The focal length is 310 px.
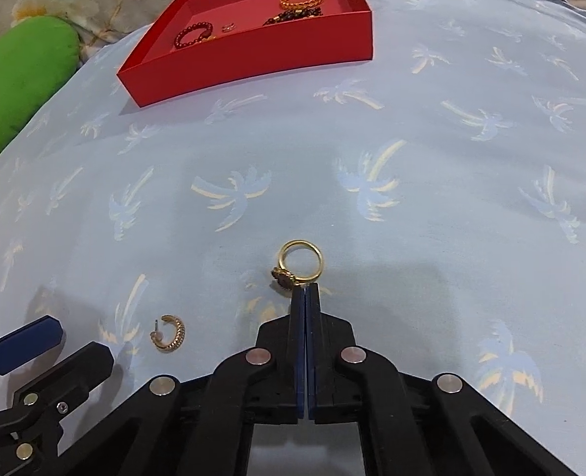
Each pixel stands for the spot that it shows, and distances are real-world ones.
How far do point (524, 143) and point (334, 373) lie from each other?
0.18 metres

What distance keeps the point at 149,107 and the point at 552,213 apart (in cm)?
33.2

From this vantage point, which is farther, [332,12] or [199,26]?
[199,26]

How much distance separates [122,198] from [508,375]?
245 millimetres

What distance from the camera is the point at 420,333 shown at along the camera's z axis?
0.11 meters

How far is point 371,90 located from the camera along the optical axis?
0.20 metres

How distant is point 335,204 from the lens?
0.501ft

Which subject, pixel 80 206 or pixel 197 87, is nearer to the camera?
pixel 80 206

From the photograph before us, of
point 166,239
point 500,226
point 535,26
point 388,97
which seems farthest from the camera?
point 535,26

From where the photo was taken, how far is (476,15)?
254 millimetres

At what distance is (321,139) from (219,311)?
0.12 meters

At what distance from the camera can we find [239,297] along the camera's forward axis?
0.452ft

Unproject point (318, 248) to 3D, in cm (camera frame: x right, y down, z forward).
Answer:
(1.2, 0.5, 14.2)

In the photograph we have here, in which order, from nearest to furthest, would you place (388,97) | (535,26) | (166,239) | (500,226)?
(500,226) < (166,239) < (388,97) < (535,26)

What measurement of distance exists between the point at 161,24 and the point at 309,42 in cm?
22.5

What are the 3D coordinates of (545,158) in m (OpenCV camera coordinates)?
(0.159, -0.048, 0.140)

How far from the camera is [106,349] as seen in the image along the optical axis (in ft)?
0.37

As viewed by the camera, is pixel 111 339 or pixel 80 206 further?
pixel 80 206

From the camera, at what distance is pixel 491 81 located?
18.8cm

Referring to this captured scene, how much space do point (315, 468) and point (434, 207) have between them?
0.13 metres

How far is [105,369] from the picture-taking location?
0.11m

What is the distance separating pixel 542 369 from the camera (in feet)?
0.29

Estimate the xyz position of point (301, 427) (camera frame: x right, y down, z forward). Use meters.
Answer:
(0.002, 0.074, 0.103)
